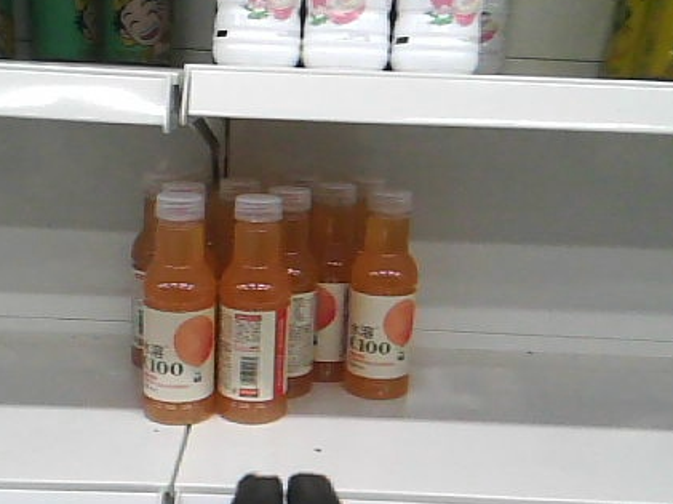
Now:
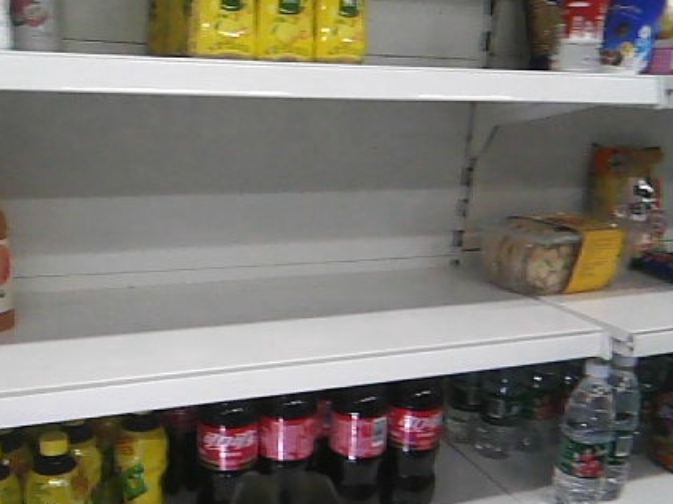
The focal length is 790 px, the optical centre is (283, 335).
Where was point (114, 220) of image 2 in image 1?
[523, 272]
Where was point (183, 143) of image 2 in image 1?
[625, 184]
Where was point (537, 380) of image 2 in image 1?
out of view
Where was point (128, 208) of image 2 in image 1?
[543, 260]
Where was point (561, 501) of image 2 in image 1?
out of view
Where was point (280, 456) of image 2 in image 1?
out of view
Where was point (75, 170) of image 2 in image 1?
[488, 212]
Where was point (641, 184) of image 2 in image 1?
out of view
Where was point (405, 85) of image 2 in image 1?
out of view
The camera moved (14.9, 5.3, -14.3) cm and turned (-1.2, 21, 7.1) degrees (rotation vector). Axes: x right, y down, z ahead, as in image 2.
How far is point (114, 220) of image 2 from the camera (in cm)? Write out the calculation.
Same point in image 1: (523, 272)
Lens distortion: small
Corrected for the turn = (523, 272) rotated by (1.2, -21, -7.1) degrees = (217, 248)
Shift in x = 217 - 114 = 103 px
Pixels from centre = 217 - 283 = -66 px
Depth = (focal length * move right - pixels from centre * move ahead) / shift = (790 * 14.9 - (-66) * (-14.3)) / 103 = (11771 - 943.8) / 103 = 10827.2 / 103 = 105.1 cm
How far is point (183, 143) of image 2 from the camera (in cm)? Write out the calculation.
Same point in image 1: (625, 184)
Lens distortion: small
Corrected for the turn = (625, 184) rotated by (1.2, -21, -7.1) degrees = (298, 158)
Shift in x = 298 - 183 = 115 px
Pixels from centre = 298 - 283 = 15 px
Depth = (focal length * move right - pixels from centre * move ahead) / shift = (790 * 14.9 - 15 * (-14.3)) / 115 = (11771 - (-214.5)) / 115 = 11985.5 / 115 = 104.2 cm
